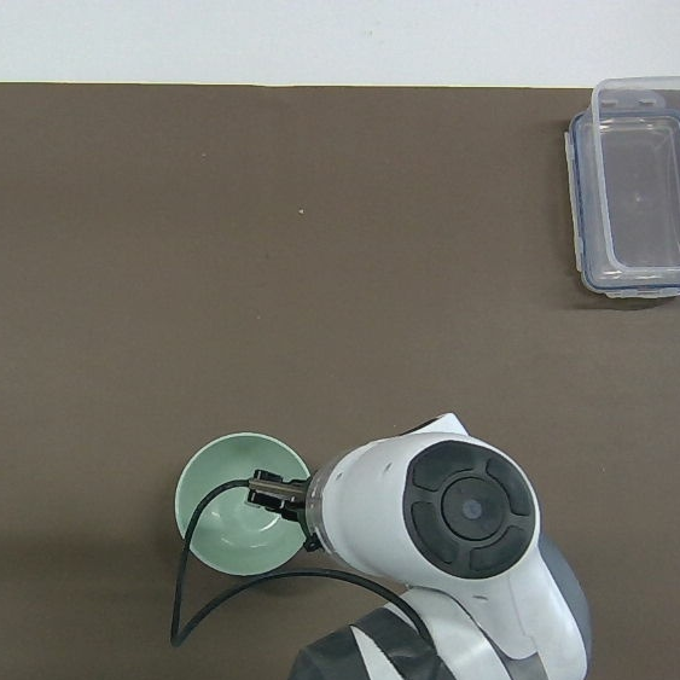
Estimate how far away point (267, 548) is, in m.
0.814
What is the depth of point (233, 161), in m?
0.892
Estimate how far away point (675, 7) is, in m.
0.917
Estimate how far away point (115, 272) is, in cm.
88.0
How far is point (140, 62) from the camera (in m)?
0.905
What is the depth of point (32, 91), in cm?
89.5
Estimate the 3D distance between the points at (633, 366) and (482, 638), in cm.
53.9
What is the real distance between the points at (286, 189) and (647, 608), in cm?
57.4
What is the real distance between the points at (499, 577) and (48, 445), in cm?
56.2
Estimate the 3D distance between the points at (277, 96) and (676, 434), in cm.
55.2
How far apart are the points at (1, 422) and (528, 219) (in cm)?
59.7
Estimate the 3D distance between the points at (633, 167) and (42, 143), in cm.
63.5
